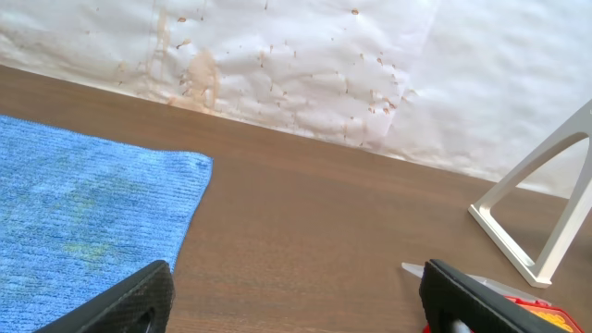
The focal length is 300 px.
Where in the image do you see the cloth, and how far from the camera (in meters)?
[75,213], 0.299 meters

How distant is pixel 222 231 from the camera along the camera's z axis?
337mm

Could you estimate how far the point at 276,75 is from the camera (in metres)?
0.567

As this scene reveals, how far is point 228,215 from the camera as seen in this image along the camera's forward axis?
14.26 inches

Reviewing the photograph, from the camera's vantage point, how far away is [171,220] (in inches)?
12.81

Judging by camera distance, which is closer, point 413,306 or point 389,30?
point 413,306

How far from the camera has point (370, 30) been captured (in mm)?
538

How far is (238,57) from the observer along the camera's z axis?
54.9cm

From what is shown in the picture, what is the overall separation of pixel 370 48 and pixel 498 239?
38.4 cm

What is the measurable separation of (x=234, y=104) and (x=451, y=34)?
42.7 centimetres

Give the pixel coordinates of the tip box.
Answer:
[532, 310]

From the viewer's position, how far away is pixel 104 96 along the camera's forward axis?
0.534 meters

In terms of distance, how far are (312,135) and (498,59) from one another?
387 millimetres

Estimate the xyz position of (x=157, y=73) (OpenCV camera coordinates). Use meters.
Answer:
(-0.244, -0.174, 0.553)

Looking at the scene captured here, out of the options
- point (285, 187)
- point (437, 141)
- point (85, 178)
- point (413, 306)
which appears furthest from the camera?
point (437, 141)

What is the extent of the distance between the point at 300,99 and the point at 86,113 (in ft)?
1.200

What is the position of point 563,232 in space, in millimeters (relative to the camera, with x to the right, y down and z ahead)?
(348, 83, 377)

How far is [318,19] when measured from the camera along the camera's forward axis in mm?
526
